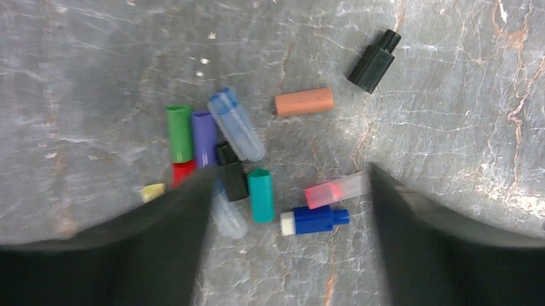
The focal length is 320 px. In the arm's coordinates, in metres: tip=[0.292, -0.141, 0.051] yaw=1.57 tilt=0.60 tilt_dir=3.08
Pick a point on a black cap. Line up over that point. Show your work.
Black cap: pixel (231, 173)
Going straight down, the gripper lands at: (288, 142)
Error right in the picture ≈ -0.032 m
Error up in the picture ≈ -0.015 m
Picture right, in the arm's axes = (cos(yaw), sin(yaw)) = (cos(1.57), sin(1.57)) = (0.001, 1.000)
Picture up, in the arm's axes = (-sin(yaw), cos(yaw)) = (-1.000, 0.001)
Move = error right × picture right + error up × picture up = -0.032 × (0.001, 1.000) + (-0.015) × (-1.000, 0.001) = (0.015, -0.032) m
New position = tip + move = (0.292, -0.141) + (0.015, -0.032) = (0.307, -0.173) m
Length of the move = √(0.015² + (-0.032)²) = 0.035 m
Lined up before the move (within 0.02 m)? 0.035 ≥ 0.02, so no
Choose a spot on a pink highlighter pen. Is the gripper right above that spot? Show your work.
Pink highlighter pen: pixel (350, 186)
Going straight down, the gripper lands at: (288, 142)
Error right in the picture ≈ 0.036 m
Error up in the picture ≈ -0.026 m
Picture right, in the arm's axes = (cos(yaw), sin(yaw)) = (cos(1.57), sin(1.57)) = (0.001, 1.000)
Picture up, in the arm's axes = (-sin(yaw), cos(yaw)) = (-1.000, 0.001)
Move = error right × picture right + error up × picture up = 0.036 × (0.001, 1.000) + (-0.026) × (-1.000, 0.001) = (0.026, 0.036) m
New position = tip + move = (0.292, -0.141) + (0.026, 0.036) = (0.318, -0.105) m
Length of the move = √(0.026² + 0.036²) = 0.044 m
Lined up (within 0.02 m)? 0.044 ≥ 0.02, so no
